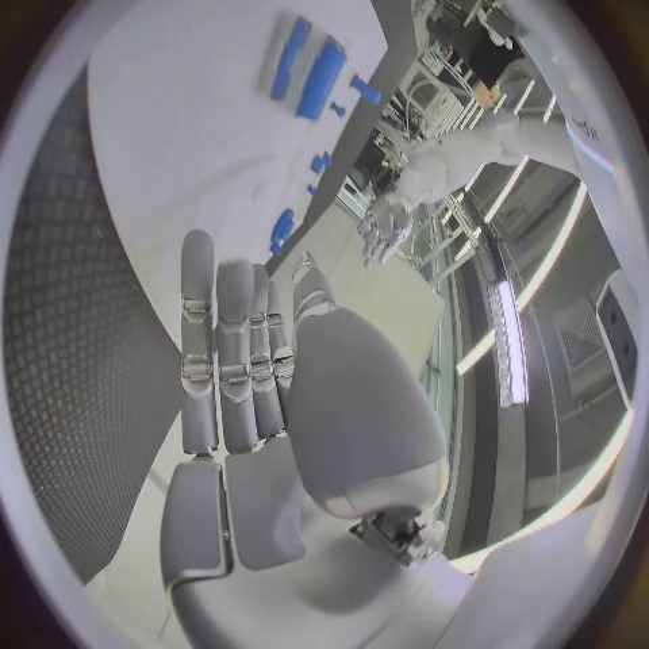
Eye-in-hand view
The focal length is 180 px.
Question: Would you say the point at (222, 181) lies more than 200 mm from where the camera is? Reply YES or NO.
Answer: NO.

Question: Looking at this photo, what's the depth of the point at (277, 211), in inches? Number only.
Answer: 10.5

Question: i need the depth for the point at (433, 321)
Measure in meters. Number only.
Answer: 1.209

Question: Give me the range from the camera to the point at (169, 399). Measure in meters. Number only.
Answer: 0.255

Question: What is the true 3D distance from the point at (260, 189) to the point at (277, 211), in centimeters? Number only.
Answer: 9.4

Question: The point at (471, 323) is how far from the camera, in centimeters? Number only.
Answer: 182.8

